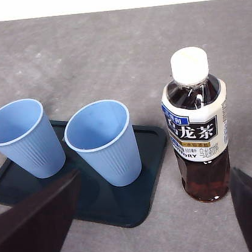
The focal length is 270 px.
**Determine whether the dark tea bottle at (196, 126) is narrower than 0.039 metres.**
no

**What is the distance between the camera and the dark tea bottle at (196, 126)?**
~0.241 metres

